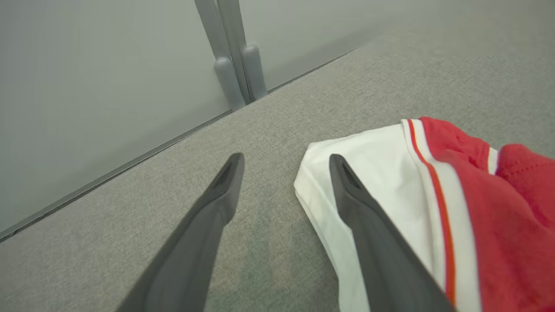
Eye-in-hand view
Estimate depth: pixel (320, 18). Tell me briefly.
The camera sees pixel (320, 18) at a depth of 0.465 m.

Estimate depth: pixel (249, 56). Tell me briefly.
The camera sees pixel (249, 56) at a depth of 0.448 m.

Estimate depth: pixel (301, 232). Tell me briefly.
The camera sees pixel (301, 232) at a depth of 0.157 m.

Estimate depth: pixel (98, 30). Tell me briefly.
The camera sees pixel (98, 30) at a depth of 0.281 m.

